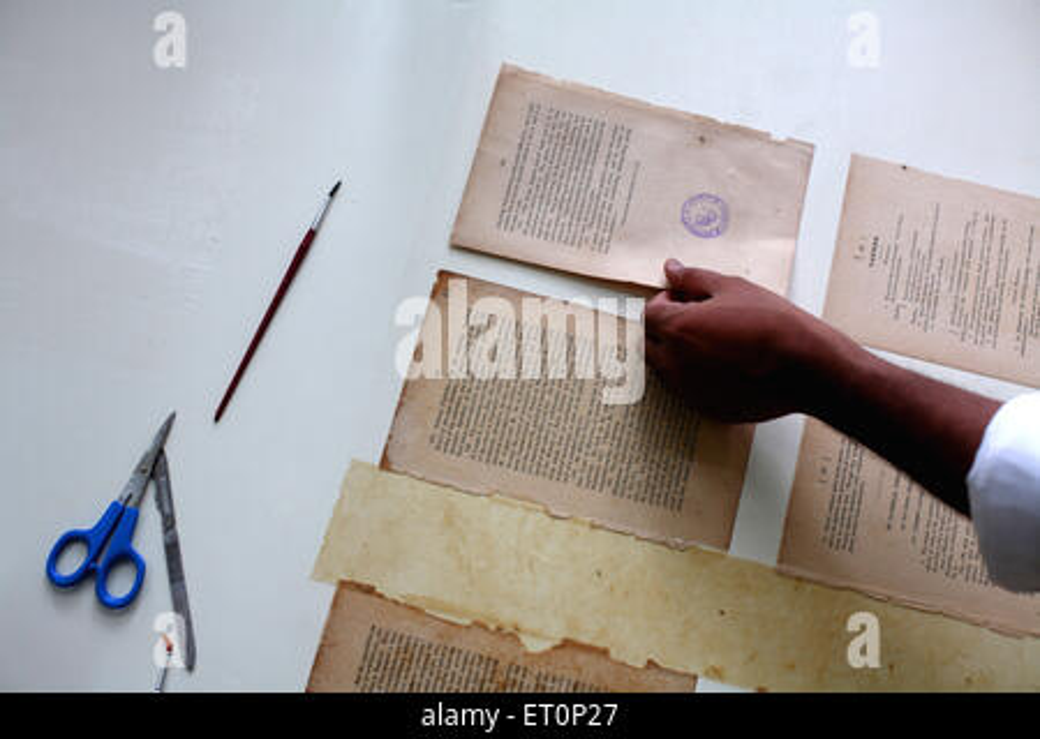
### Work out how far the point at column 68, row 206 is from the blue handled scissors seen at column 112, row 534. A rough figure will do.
approximately 21 cm

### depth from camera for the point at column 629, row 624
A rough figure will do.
approximately 63 cm

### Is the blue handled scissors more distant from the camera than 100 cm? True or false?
false

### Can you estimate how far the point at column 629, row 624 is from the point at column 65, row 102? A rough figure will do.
approximately 49 cm

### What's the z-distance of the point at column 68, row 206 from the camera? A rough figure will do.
approximately 66 cm

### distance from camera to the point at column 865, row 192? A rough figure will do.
approximately 68 cm

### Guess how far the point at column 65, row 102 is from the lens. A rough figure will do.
approximately 67 cm

